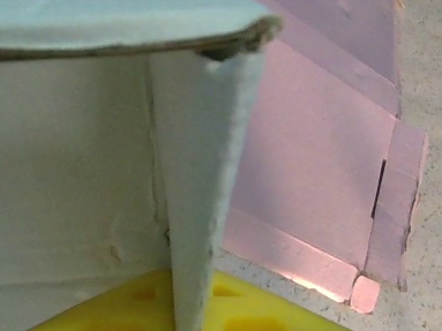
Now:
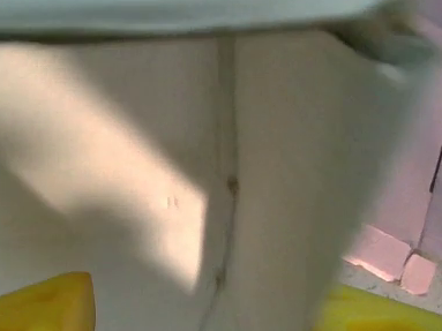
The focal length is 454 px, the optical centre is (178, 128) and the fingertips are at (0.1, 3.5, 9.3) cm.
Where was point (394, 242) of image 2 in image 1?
[342, 266]
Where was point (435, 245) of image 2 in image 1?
[378, 266]
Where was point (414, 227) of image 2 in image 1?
[360, 251]
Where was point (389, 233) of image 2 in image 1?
[338, 257]
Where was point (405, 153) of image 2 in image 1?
[345, 183]
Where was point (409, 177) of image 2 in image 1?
[351, 204]
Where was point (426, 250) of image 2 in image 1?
[371, 272]
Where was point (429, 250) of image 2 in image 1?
[374, 271]
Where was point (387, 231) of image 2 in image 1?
[335, 255]
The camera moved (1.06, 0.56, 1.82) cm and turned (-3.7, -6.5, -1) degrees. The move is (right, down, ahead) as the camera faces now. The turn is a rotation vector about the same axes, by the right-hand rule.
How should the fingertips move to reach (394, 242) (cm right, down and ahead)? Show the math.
Match in image 1: (342, 266)
Lens distortion: small
Corrected for the turn = (342, 266) rotated by (3.7, 6.5, 1) degrees = (397, 244)
Disparity in x = 397 - 394 = 3 px, too small to triangulate
Depth ≈ 29.2 cm
Right of the camera ≈ 14.0 cm
Down from the camera ≈ 7.5 cm
From the fingertips = (right, down, depth) - fingertips = (14.0, 7.5, 29.2) - (0.1, 3.5, 9.3) = (13.9, 4.0, 19.9) cm
Between the fingers? no
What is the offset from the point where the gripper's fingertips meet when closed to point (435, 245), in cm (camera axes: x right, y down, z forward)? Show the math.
Match in image 1: (378, 266)
Lens distortion: small
Corrected for the turn = (378, 266) rotated by (3.7, 6.5, 1) degrees = (436, 246)
Disparity in x = 436 - 435 = 1 px, too small to triangulate
Depth ≈ 29.8 cm
Right of the camera ≈ 17.1 cm
Down from the camera ≈ 7.8 cm
From the fingertips = (right, down, depth) - fingertips = (17.1, 7.8, 29.8) - (0.1, 3.5, 9.3) = (17.0, 4.3, 20.5) cm
Between the fingers? no
